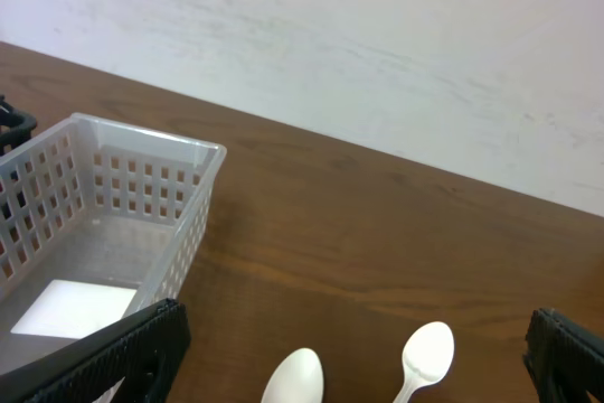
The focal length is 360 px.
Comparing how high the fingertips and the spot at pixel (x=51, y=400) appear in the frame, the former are higher.
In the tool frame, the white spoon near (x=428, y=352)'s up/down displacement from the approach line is 164 millimetres down.
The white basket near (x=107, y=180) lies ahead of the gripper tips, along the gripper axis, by 222 millimetres.
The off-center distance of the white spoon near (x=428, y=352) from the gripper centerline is 60 millimetres right.
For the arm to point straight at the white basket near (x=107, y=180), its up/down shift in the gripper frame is 45 millimetres down.
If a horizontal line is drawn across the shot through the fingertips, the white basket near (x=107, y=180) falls above it.
